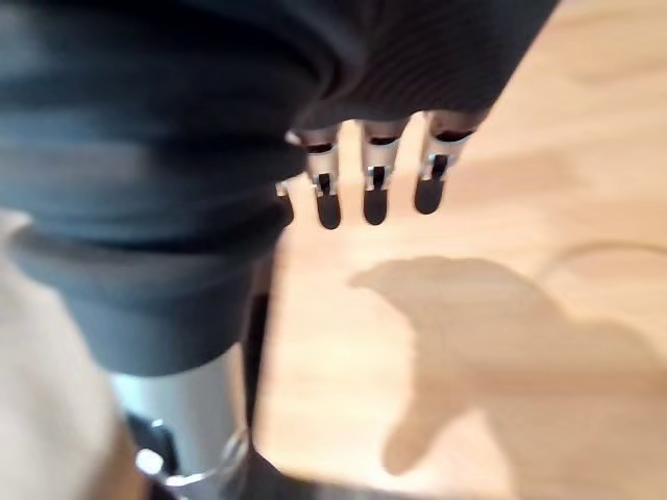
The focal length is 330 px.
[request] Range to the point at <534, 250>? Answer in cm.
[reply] 31 cm.
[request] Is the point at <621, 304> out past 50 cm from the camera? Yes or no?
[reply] No.
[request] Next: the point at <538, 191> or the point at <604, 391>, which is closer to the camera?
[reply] The point at <604, 391>.
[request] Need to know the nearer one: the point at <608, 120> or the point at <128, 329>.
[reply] The point at <128, 329>.
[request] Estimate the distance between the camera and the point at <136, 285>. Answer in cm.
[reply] 7 cm.
